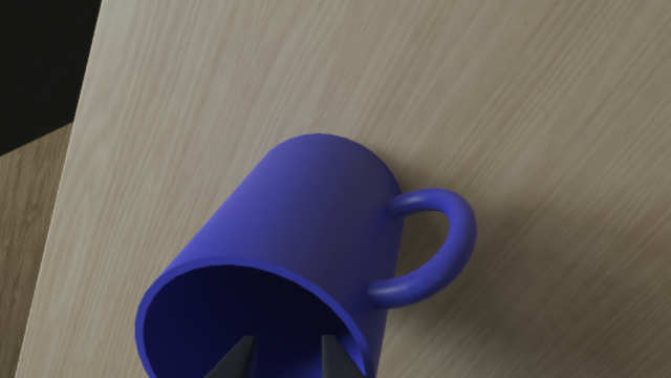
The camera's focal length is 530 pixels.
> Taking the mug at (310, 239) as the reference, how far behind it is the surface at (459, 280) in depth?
0.103 m
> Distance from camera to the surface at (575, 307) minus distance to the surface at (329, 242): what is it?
0.092 m
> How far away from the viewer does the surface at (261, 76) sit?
0.249 m
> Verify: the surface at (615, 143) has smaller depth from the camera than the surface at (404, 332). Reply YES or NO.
YES
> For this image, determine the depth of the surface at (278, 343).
0.235 m
